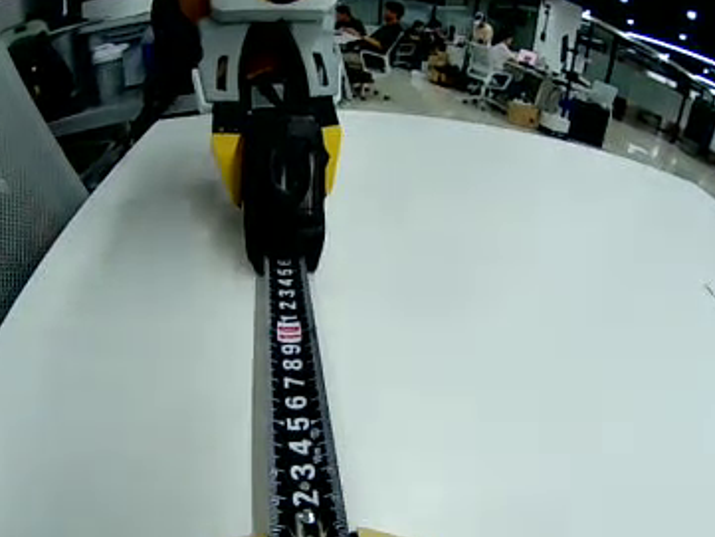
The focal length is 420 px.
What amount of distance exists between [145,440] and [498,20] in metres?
6.466

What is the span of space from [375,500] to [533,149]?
1.926 ft

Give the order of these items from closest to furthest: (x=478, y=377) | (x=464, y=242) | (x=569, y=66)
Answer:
(x=478, y=377) < (x=464, y=242) < (x=569, y=66)

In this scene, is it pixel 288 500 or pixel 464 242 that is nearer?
pixel 288 500

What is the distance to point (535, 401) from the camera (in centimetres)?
18.0

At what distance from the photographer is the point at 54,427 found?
0.133 metres

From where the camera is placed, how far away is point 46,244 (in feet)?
0.872

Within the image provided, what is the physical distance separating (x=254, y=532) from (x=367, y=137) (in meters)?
0.456

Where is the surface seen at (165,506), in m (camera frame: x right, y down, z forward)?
(-0.066, 0.081, 0.117)

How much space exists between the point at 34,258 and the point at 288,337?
0.740ft

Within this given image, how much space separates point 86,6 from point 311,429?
2780mm

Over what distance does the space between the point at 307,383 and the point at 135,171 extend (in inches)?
12.81

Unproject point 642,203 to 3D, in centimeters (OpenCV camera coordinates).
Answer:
(40.8, -11.0, 49.5)

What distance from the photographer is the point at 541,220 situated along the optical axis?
1.170 feet

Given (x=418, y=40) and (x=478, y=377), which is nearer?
(x=478, y=377)

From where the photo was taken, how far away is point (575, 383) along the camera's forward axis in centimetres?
19.3

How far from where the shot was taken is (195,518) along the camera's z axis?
0.381ft

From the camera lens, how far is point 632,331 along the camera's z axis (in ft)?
0.782

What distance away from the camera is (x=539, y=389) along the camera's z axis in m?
0.187

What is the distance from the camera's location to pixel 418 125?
23.18 inches

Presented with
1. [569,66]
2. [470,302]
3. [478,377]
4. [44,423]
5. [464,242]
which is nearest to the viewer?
[44,423]

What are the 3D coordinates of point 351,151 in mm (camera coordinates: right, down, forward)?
(-4, -127, 444)

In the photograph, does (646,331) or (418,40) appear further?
(418,40)
